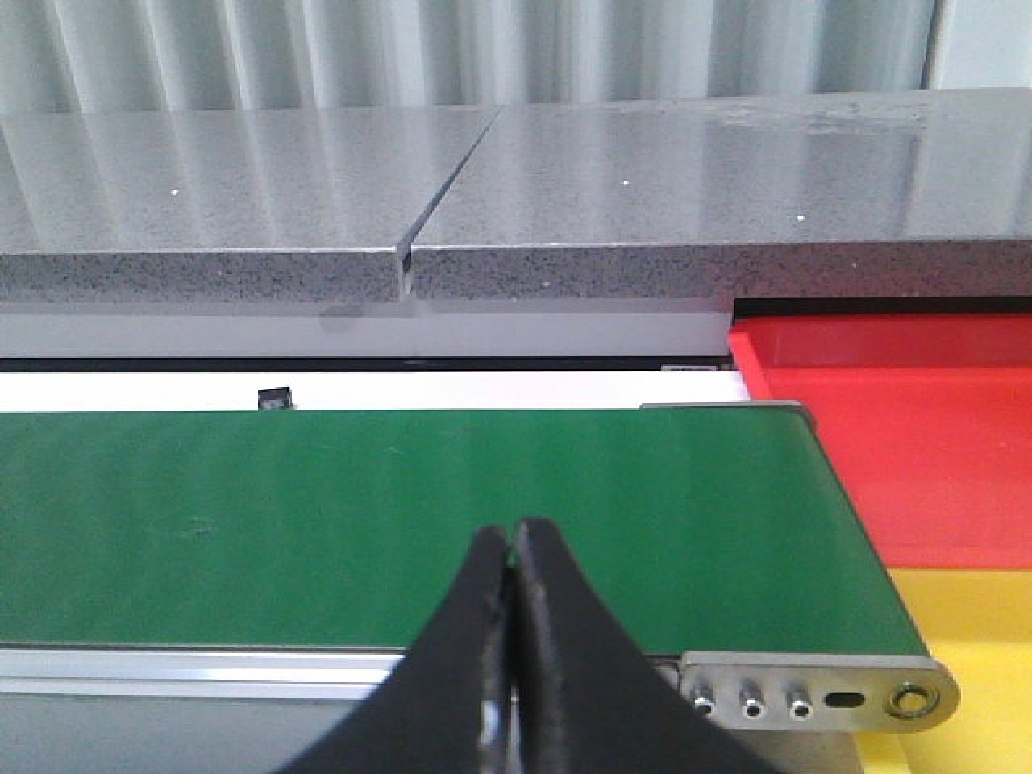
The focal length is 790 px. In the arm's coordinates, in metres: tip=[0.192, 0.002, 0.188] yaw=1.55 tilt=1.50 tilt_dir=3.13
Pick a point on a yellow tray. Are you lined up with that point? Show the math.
Yellow tray: pixel (973, 613)
Spot straight below the gripper: below the picture
Error right in the picture ≈ 0.168 m
Error up in the picture ≈ 0.162 m
Picture right, in the arm's axes = (cos(yaw), sin(yaw)) = (cos(1.55), sin(1.55)) = (0.021, 1.000)
Picture up, in the arm's axes = (-sin(yaw), cos(yaw)) = (-1.000, 0.021)
Move = error right × picture right + error up × picture up = 0.168 × (0.021, 1.000) + 0.162 × (-1.000, 0.021) = (-0.158, 0.171) m
Target = tip + move = (0.192, 0.002) + (-0.158, 0.171) = (0.034, 0.173) m
Distance to move = √((-0.158)² + 0.171²) = 0.233 m
Lined up (within 0.02 m)? 0.233 ≥ 0.02, so no
